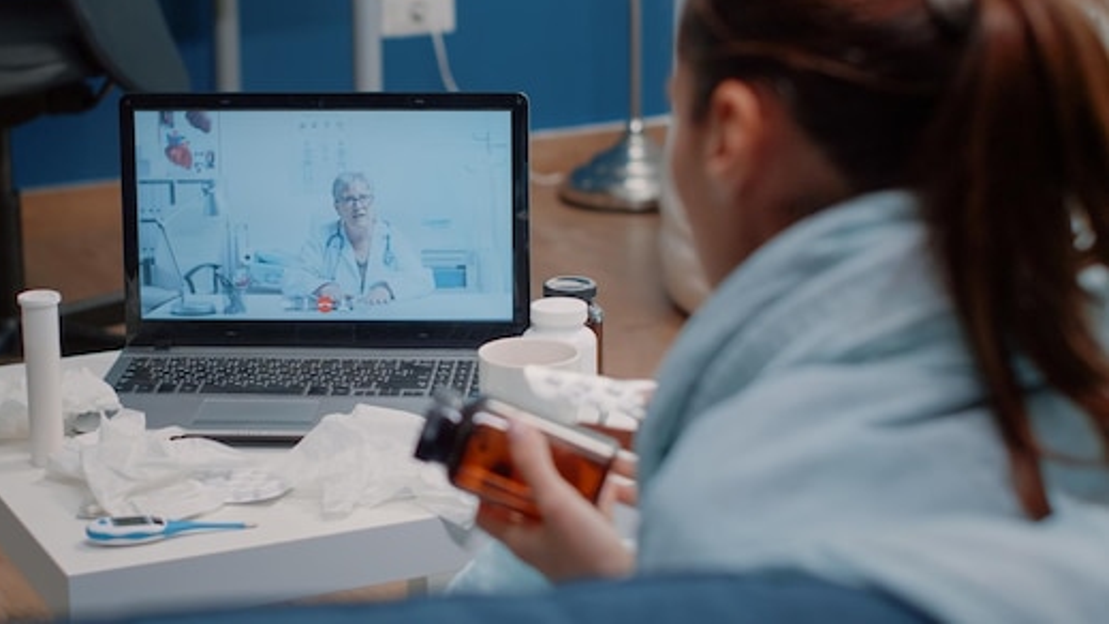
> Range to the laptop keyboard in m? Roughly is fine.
2.8
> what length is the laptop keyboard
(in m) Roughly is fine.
0.3
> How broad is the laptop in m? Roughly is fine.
0.4
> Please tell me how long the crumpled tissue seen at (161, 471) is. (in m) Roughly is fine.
0.2
